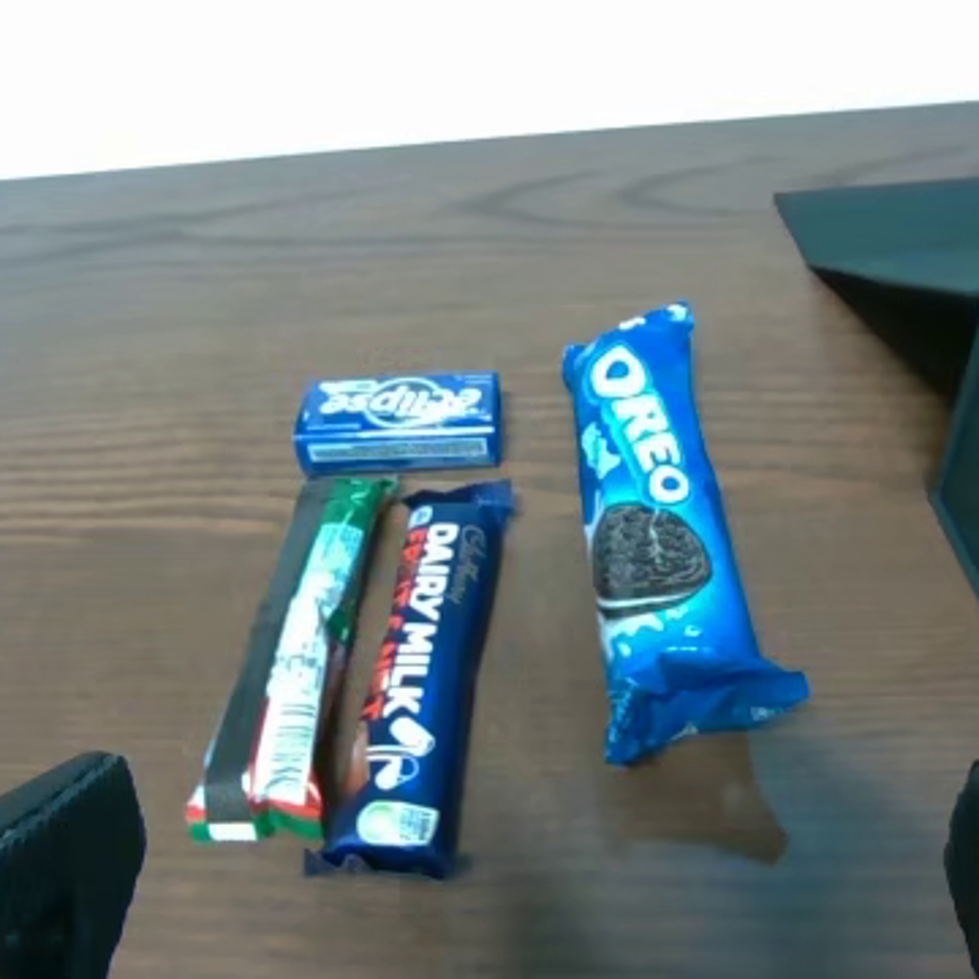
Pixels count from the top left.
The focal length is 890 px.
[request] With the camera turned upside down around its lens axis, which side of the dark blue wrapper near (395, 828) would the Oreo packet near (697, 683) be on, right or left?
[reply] Left
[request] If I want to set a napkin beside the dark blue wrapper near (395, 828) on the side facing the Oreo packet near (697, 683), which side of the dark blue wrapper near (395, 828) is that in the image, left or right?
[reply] Right
